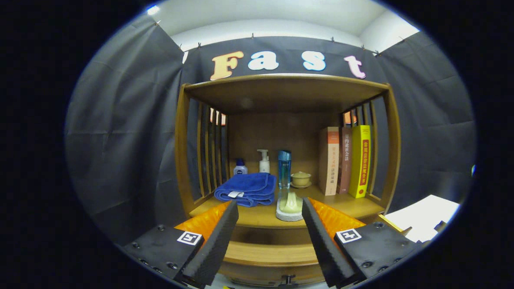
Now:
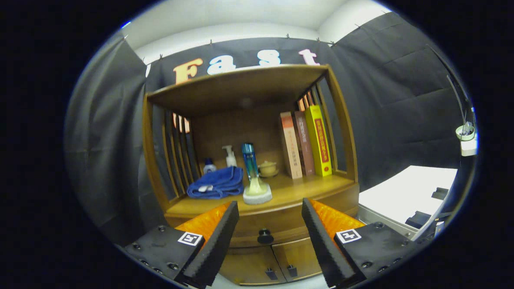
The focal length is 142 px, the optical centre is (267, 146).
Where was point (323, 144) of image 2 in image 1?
[365, 166]
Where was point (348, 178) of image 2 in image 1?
[379, 205]
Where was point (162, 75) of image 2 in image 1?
[200, 63]
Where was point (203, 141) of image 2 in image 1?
[238, 140]
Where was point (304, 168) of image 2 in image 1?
[339, 186]
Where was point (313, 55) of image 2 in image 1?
[359, 63]
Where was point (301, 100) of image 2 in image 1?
[348, 113]
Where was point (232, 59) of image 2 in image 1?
[275, 56]
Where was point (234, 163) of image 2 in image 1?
[267, 168]
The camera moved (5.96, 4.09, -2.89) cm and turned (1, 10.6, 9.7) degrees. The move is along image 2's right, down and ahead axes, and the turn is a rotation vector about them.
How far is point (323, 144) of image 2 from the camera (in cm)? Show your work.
Same point in image 1: (365, 166)
Lens distortion: too large to triangulate
Depth ≈ 46.6 cm
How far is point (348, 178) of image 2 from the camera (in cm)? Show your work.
Same point in image 1: (379, 205)
Lens distortion: too large to triangulate
Depth ≈ 37.3 cm
